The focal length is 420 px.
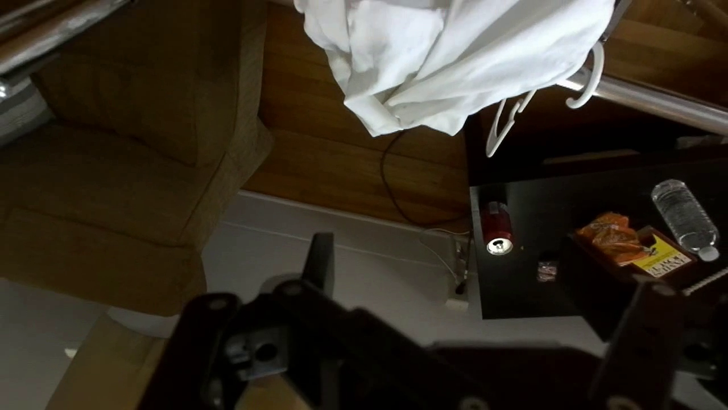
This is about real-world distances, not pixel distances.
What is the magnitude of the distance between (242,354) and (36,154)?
1.07 m

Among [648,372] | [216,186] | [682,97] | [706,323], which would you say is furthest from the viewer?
[216,186]

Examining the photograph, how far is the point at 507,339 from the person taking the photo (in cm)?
136.1

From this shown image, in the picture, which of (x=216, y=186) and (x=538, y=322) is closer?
(x=216, y=186)

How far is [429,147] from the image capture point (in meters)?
1.44

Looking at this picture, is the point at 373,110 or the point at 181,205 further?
the point at 181,205

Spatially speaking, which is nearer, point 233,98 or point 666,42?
point 233,98

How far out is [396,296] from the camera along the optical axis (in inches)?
56.31

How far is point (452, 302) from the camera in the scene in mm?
1437

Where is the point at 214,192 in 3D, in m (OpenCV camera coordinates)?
(-0.375, -0.036, 1.030)

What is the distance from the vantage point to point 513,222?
1.00 meters

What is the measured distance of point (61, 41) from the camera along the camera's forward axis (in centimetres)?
24.0

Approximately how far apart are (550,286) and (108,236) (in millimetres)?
1092

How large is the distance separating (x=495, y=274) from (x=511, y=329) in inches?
14.04

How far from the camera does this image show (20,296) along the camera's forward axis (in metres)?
1.06

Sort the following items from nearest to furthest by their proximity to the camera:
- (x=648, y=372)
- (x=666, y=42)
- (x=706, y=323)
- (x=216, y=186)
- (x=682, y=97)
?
(x=648, y=372), (x=706, y=323), (x=682, y=97), (x=216, y=186), (x=666, y=42)

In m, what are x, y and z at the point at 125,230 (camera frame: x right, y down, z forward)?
(-0.509, 0.051, 0.881)

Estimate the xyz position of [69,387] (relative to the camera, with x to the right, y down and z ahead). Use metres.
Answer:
(-0.625, 0.380, 0.879)

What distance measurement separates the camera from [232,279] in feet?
4.41

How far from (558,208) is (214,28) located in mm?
825

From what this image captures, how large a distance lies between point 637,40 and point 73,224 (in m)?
1.52

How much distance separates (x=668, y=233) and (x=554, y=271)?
267 mm

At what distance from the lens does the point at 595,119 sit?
1.30 meters
